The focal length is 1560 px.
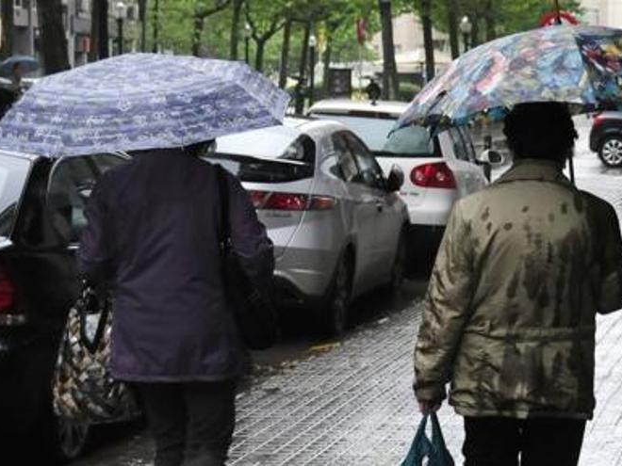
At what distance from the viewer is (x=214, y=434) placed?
5347 mm

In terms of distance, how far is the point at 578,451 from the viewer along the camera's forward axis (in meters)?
4.89

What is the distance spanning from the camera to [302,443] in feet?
26.2

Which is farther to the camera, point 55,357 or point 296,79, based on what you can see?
point 296,79

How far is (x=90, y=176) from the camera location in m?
8.25

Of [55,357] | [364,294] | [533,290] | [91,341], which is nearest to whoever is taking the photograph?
[533,290]

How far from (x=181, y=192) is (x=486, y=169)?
12.9 metres

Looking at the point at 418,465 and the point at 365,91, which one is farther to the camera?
the point at 365,91

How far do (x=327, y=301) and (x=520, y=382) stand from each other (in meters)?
6.77

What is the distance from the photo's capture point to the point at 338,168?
1181 centimetres

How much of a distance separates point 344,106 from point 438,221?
171cm

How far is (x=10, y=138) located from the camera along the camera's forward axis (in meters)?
5.57

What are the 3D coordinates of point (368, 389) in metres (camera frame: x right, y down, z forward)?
(0.36, 0.96, 9.58)

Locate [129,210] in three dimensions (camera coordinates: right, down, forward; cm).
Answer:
(-61, -8, 527)

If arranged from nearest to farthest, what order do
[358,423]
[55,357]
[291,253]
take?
[55,357], [358,423], [291,253]

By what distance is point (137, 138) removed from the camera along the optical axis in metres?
5.24

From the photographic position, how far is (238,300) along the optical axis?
5.29m

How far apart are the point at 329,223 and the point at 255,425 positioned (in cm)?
299

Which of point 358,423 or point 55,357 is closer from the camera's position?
point 55,357

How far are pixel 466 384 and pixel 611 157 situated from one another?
32034mm

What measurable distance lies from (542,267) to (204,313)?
3.80 ft

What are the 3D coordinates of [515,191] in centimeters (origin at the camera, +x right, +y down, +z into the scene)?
(63, -13, 483)

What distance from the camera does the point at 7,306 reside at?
6.83 meters
